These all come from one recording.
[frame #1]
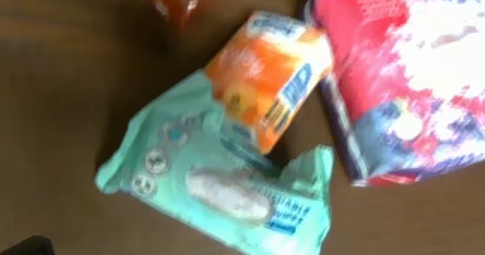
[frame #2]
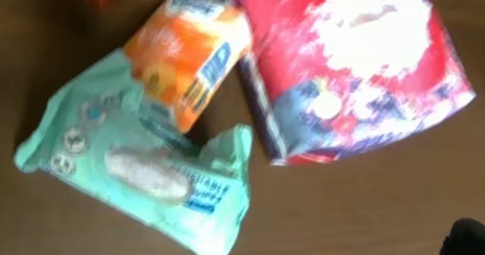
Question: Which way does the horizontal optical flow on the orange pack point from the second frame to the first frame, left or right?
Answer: Right

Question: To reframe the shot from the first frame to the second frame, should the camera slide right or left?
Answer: Right

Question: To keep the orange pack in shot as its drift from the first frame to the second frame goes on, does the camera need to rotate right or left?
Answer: Left

